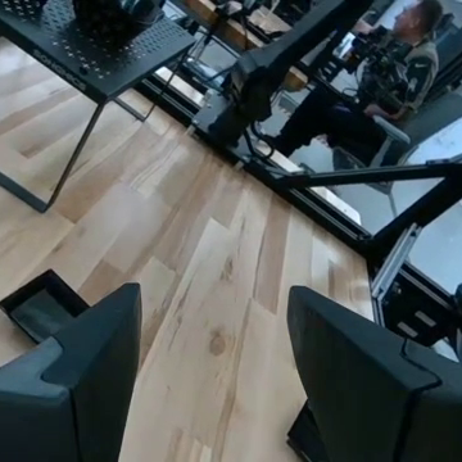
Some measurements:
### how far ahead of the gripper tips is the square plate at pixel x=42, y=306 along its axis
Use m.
Around 0.216 metres.

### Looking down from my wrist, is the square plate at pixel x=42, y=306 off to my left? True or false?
True.

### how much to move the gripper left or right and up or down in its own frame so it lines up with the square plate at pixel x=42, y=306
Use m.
Left by 0.132 metres, down by 0.123 metres.

